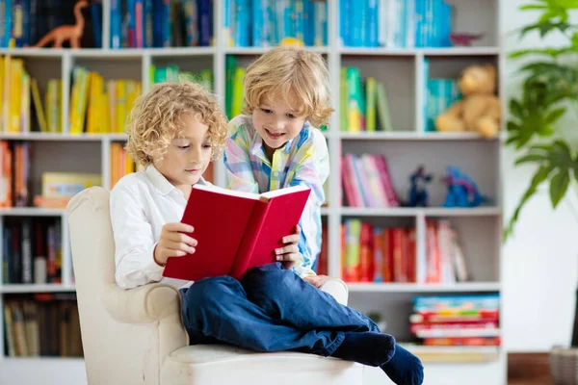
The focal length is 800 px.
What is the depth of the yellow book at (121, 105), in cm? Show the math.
Edge pixels: (121, 79), (121, 132)
Physical span: about 23.2 cm
Apparent span = 132 - 79 = 53 px
Depth = focal length * physical span / apparent span = 800 * 23.2 / 53 = 350.2 cm
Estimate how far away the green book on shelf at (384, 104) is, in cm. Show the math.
Edge pixels: (378, 81), (386, 131)
Physical span: about 21.8 cm
Apparent span = sqrt((386 - 378)^2 + (131 - 81)^2) = 51 px
Depth = focal length * physical span / apparent span = 800 * 21.8 / 51 = 342.0 cm
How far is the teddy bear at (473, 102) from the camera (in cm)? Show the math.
Edge pixels: (486, 64), (485, 138)
Physical span: about 31.5 cm
Apparent span = sqrt((486 - 485)^2 + (138 - 64)^2) = 74 px
Depth = focal length * physical span / apparent span = 800 * 31.5 / 74 = 340.5 cm
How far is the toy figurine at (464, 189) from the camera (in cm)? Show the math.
Edge pixels: (444, 200), (487, 200)
Physical span: about 18.7 cm
Apparent span = 487 - 444 = 43 px
Depth = focal length * physical span / apparent span = 800 * 18.7 / 43 = 347.9 cm
